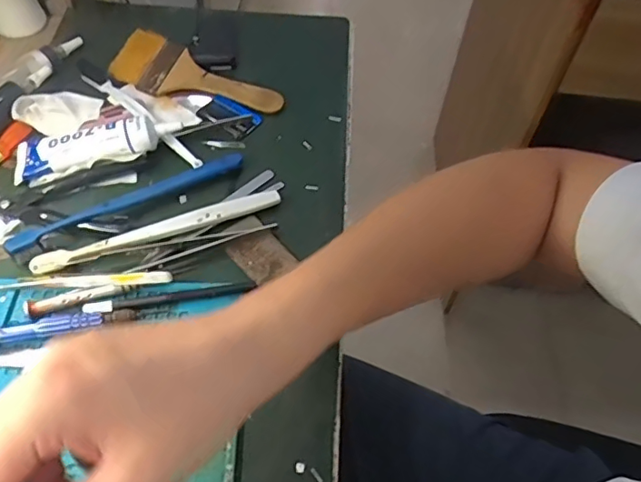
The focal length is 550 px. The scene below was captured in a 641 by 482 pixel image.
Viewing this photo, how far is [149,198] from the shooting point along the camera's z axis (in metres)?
0.424

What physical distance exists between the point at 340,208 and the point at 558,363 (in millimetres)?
733

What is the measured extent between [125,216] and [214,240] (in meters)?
0.077

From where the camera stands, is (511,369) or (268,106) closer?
(268,106)

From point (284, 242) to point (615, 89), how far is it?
538 mm

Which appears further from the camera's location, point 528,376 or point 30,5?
point 528,376

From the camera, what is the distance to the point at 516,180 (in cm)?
31.1

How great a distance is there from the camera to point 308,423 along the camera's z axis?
331 mm

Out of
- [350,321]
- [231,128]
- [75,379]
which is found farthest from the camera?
[231,128]

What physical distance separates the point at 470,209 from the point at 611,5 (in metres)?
0.436

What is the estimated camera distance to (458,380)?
106.5cm

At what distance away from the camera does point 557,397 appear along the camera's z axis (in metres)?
1.033

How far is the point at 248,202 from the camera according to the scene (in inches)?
16.52

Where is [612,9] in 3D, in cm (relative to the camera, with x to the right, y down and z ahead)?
(31.5, -25.0, 59.2)

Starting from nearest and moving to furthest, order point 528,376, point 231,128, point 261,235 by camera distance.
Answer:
point 261,235 → point 231,128 → point 528,376

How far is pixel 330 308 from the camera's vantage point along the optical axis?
25.4 cm

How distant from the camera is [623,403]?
1.002 meters

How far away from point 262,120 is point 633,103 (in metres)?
0.533

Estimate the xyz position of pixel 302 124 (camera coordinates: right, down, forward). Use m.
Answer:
(-0.016, -0.105, 0.494)

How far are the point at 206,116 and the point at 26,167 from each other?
0.152m

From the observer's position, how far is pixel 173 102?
49.5 centimetres

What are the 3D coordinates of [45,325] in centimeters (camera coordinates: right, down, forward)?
(-17.8, 5.4, 35.5)
